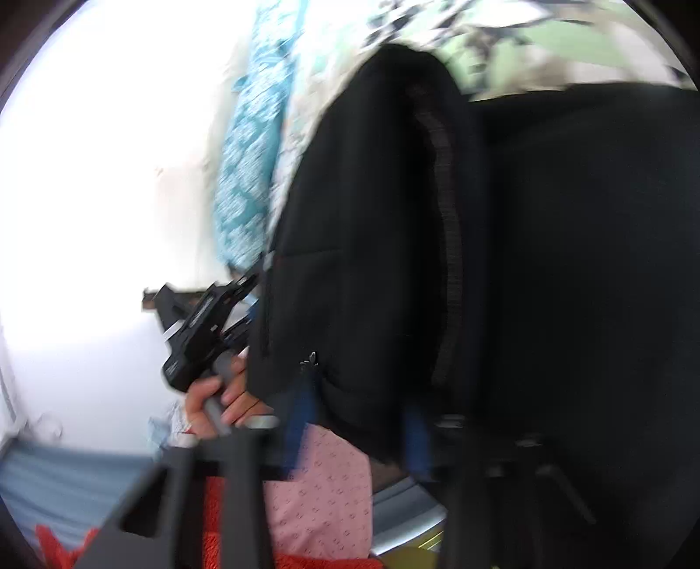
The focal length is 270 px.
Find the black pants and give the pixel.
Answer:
(546, 272)

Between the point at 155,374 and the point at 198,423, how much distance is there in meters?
1.013

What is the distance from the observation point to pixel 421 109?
9.2 cm

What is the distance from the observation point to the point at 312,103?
0.370m

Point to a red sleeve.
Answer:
[212,516]

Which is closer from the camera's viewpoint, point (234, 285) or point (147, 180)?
point (234, 285)

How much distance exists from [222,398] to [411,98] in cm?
30.2

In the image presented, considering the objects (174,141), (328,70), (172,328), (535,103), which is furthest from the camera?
(174,141)

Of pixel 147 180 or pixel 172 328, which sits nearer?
pixel 172 328

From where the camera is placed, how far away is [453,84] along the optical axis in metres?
0.083

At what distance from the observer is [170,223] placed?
752 mm

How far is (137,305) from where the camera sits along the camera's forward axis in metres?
0.868

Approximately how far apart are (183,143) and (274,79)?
442 millimetres

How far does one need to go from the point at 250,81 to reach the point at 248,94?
5.5cm

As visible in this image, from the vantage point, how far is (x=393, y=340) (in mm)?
97

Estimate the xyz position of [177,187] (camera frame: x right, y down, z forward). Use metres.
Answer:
(-0.613, -0.393, 0.728)

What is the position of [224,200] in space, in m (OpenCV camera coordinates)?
(-0.365, -0.285, 0.660)

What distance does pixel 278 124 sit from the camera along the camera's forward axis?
53.8 cm

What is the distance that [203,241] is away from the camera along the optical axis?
0.808 m
